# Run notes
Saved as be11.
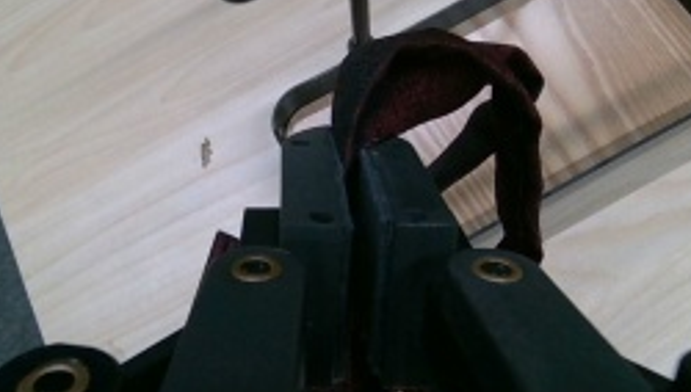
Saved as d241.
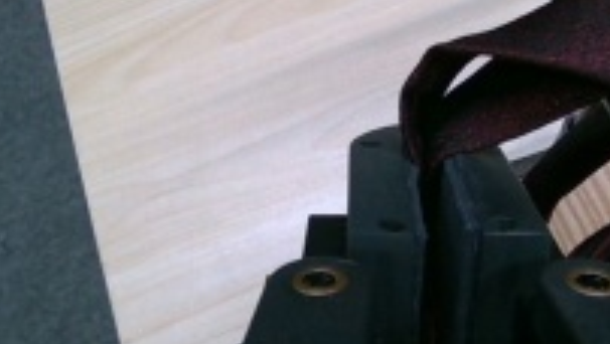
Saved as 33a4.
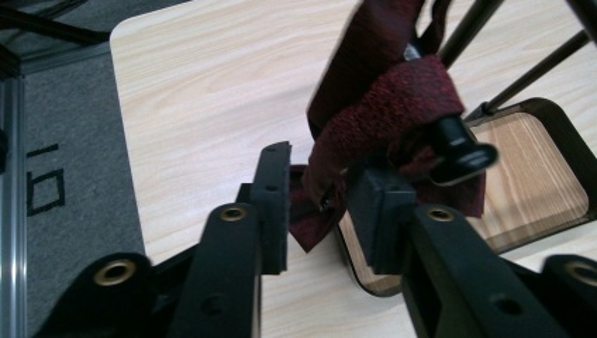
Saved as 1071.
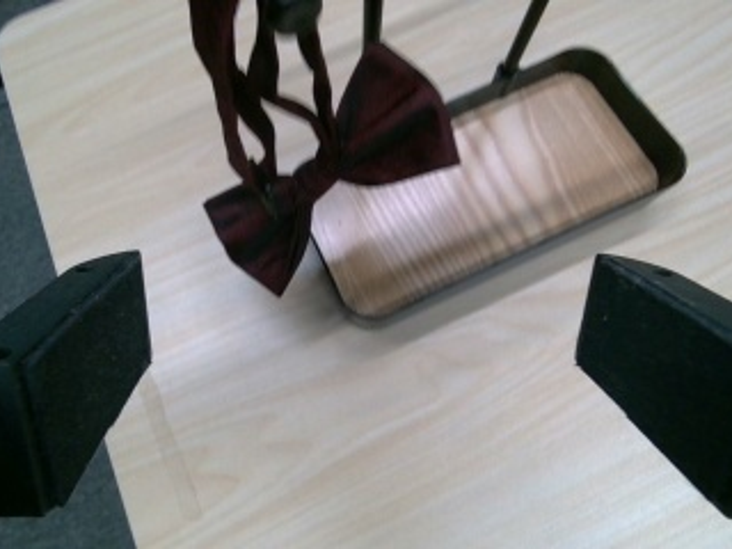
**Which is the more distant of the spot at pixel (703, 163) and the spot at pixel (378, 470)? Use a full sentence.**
In this photo, of the spot at pixel (703, 163) and the spot at pixel (378, 470), the more distant one is the spot at pixel (703, 163).

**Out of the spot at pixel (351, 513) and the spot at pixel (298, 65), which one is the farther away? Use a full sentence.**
Depth comparison of the spot at pixel (351, 513) and the spot at pixel (298, 65): the farther is the spot at pixel (298, 65).

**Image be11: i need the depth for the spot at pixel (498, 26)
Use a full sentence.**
The distance between the lens and the spot at pixel (498, 26) is 29.6cm.

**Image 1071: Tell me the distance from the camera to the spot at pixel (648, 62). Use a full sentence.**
The z-distance from the camera to the spot at pixel (648, 62) is 33.1cm.

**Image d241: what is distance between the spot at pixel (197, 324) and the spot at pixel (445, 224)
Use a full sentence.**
Measured point to point, the spot at pixel (197, 324) and the spot at pixel (445, 224) are 19.8cm apart.

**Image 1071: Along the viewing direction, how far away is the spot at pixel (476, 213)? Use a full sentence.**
The depth of the spot at pixel (476, 213) is 28.9cm.

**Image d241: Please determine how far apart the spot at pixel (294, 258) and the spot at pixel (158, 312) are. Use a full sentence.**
The distance separating the spot at pixel (294, 258) and the spot at pixel (158, 312) is roughly 6.1cm.

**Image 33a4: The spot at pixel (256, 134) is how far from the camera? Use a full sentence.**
The camera's distance to the spot at pixel (256, 134) comes out to 27.1cm.

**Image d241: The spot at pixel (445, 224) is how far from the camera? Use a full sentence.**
The estimated depth of the spot at pixel (445, 224) from the camera is 9.6cm.

